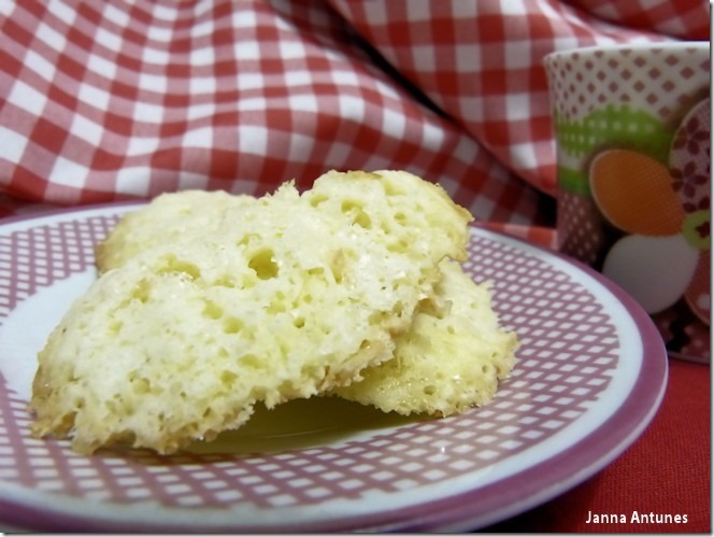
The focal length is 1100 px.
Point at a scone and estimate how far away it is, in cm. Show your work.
Location: (240, 320)
Endpoints: (33, 407), (469, 216)
Size in pixels = sqrt((469 - 33)**2 + (407 - 216)**2) = 476 px
True size ~ 10.2 cm
Depth = focal length * true size / size in pixels = 1100 * 10.2 / 476 = 23.6 cm
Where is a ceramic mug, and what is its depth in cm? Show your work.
Location: (639, 175)
Endpoints: (613, 46), (675, 356)
Size in pixels = sqrt((675 - 613)**2 + (356 - 46)**2) = 316 px
True size ~ 8.9 cm
Depth = focal length * true size / size in pixels = 1100 * 8.9 / 316 = 31.0 cm
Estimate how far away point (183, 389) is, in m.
0.225
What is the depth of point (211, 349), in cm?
22.8
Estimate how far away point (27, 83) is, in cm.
38.0
